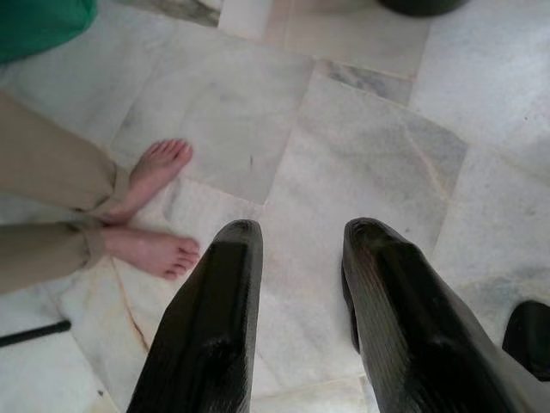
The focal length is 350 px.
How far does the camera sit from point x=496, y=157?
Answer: Around 63.0 cm.
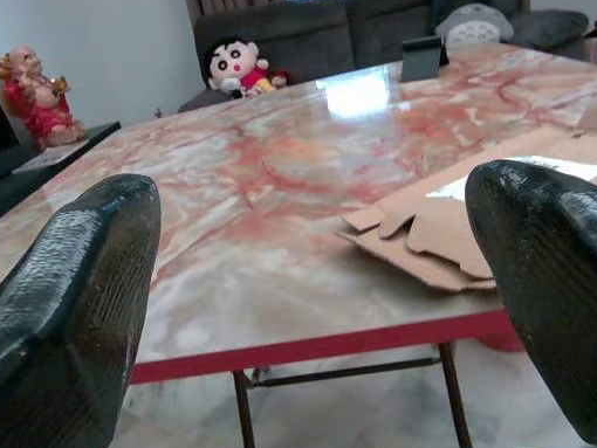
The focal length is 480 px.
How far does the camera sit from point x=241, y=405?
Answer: Around 85.3 cm.
